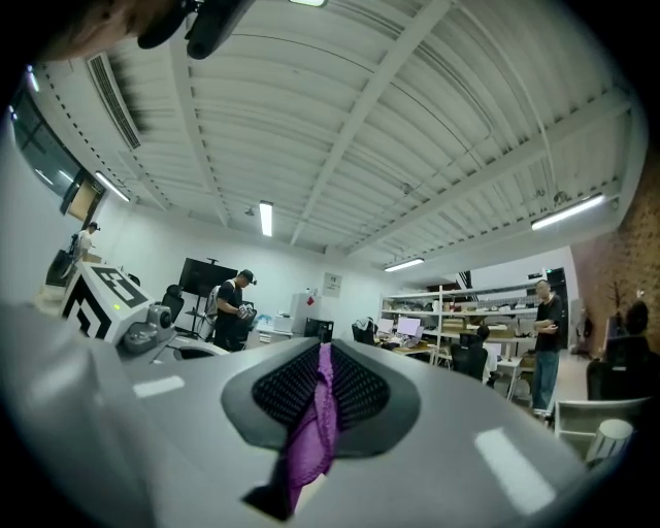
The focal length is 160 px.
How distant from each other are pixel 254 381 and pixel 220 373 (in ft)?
0.06

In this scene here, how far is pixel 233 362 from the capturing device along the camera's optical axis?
5.8cm

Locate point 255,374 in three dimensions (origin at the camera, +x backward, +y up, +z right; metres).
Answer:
(-0.054, -0.055, -0.035)

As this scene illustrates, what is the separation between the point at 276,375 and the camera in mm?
61

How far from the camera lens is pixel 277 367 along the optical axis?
0.211ft

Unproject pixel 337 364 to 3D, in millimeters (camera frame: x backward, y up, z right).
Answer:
(-98, -83, 4)

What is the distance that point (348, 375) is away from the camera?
86 millimetres

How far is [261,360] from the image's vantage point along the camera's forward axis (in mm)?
67

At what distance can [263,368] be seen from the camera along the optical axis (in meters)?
0.06

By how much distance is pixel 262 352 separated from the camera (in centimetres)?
7.6

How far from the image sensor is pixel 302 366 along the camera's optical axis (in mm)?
84

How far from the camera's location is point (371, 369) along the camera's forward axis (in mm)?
67

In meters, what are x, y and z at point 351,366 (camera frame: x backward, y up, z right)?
(-0.084, -0.073, 0.012)
